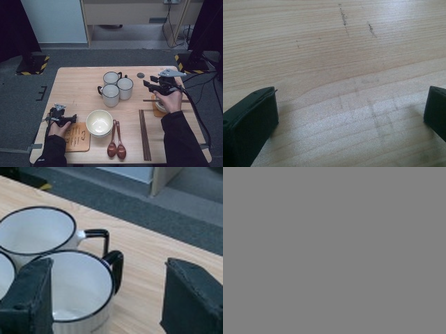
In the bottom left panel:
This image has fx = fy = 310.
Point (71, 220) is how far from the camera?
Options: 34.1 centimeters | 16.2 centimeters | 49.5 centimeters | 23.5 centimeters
34.1 centimeters
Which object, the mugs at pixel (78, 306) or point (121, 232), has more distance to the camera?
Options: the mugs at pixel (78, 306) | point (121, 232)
point (121, 232)
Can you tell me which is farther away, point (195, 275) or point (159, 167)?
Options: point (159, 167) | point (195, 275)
point (159, 167)
